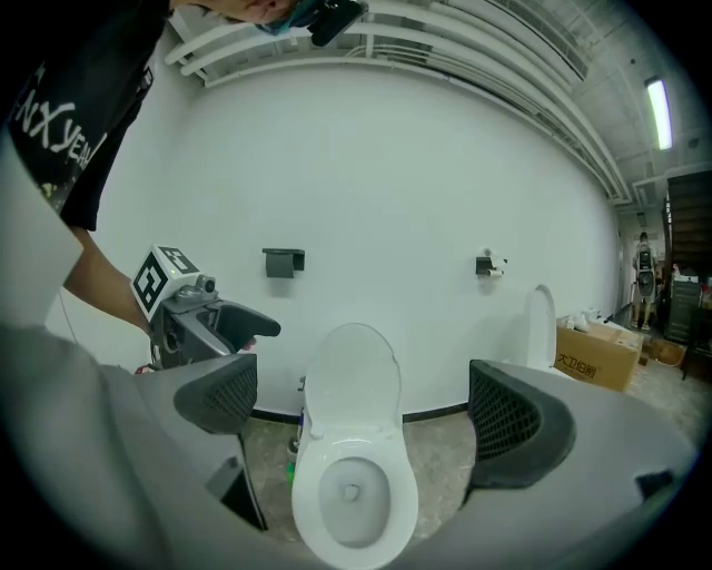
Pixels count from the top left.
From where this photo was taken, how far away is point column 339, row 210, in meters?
approximately 0.818 meters
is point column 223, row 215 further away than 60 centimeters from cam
yes
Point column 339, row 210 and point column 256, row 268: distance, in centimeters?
approximately 53.4 centimeters
